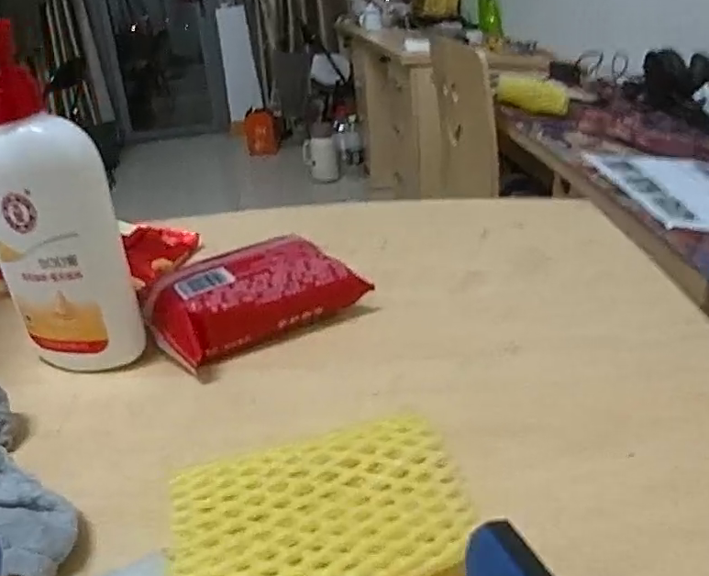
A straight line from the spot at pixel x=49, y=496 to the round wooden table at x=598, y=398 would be 0.266 m long.
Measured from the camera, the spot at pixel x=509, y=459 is 0.237 m away.
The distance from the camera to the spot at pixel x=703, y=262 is 0.405 m.
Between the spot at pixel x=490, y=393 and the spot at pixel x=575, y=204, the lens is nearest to the spot at pixel x=490, y=393.
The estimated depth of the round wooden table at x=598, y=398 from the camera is 0.271 m.
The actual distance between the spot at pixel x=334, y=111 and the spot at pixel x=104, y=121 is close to 1.517 m.
